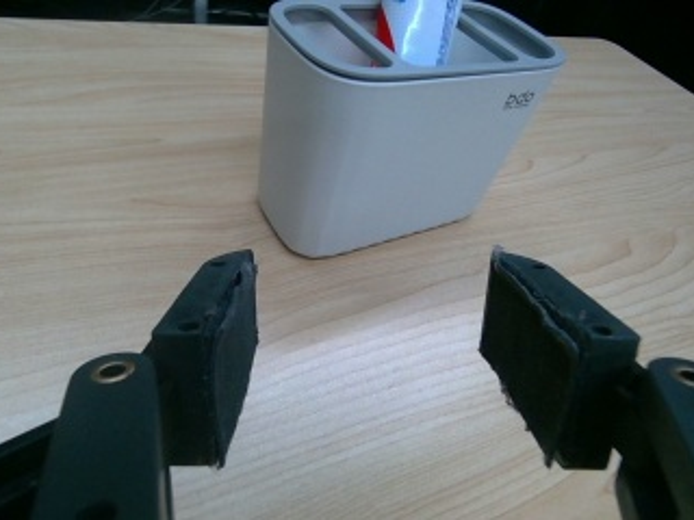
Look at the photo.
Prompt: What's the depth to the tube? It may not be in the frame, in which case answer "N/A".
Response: 23.5 cm

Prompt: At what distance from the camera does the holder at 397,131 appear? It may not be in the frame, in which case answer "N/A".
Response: 21.3 cm

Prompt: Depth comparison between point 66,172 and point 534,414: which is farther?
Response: point 66,172

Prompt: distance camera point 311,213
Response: 23.8 cm

